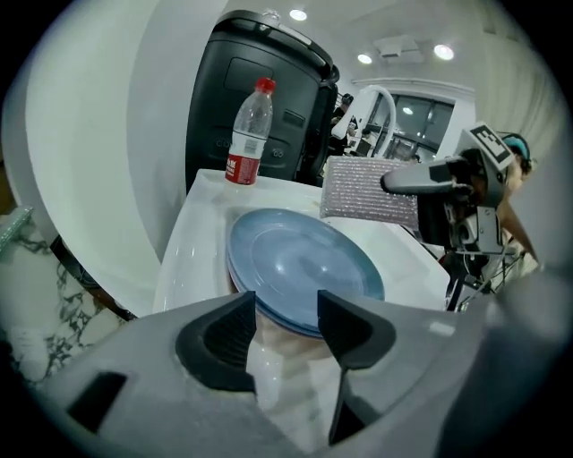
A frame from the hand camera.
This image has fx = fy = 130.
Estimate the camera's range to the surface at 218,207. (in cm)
Approximately 22.0 centimetres.
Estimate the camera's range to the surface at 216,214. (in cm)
That's 20.7 centimetres.
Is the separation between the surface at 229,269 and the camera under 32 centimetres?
yes
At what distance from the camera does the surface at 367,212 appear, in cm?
14.4 centimetres or so.
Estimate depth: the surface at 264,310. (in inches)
Looks like 4.7 inches.
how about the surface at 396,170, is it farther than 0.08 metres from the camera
yes
